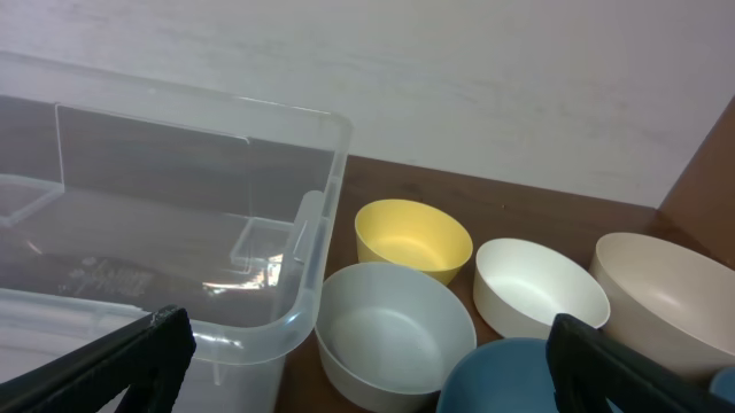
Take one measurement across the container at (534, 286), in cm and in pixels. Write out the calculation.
Real size: about 11.6 cm
Opposite edges: (473, 285), (603, 293)
Size in pixels = sqrt((603 - 473)^2 + (293 - 285)^2) = 130 px
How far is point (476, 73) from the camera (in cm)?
53.4
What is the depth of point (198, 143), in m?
0.355
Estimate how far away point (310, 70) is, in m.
0.529
